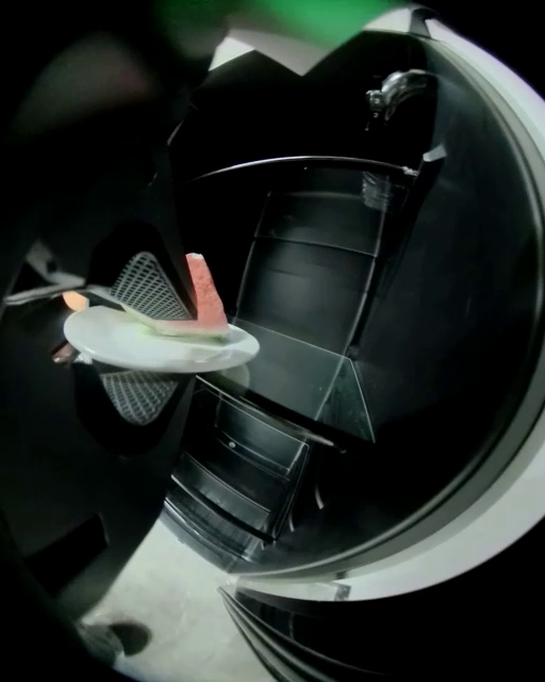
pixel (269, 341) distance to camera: 14 inches
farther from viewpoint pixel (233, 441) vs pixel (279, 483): pixel (233, 441)
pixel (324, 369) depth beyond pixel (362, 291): 2 inches
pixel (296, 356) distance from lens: 14 inches
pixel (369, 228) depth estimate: 10 inches
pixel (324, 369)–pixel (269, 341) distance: 5 inches
